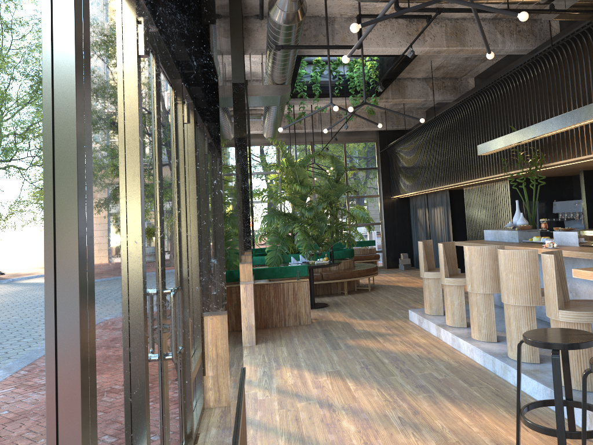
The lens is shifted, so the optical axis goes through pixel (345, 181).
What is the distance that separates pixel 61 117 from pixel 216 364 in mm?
817

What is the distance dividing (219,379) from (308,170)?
12367mm

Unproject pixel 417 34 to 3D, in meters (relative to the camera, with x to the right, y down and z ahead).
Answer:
(1.08, -2.22, 7.76)

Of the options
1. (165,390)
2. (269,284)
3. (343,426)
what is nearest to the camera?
(165,390)

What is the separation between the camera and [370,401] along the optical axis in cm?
413

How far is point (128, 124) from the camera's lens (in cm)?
150

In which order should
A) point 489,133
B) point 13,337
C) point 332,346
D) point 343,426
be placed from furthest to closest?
point 489,133
point 332,346
point 343,426
point 13,337

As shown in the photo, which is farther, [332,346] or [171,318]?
[332,346]

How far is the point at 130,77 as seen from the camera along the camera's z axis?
1.51 m

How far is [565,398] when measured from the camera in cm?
329

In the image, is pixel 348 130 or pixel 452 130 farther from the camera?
pixel 348 130

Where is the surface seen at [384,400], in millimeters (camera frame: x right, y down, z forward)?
(318, 1759, 4125)

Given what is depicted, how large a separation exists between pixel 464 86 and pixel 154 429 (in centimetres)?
1076

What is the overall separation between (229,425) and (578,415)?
2.85m

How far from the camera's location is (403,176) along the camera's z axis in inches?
540

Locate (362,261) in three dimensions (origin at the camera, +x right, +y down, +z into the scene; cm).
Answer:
(47, 221, 1425)

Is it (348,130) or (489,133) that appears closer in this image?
(489,133)

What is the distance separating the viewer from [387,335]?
6.43 meters

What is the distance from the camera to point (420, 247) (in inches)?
272

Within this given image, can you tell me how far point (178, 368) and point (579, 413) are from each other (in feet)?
9.79

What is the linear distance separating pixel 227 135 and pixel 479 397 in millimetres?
3214

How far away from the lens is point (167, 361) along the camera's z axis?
4.81 feet

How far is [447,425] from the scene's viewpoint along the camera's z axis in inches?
140
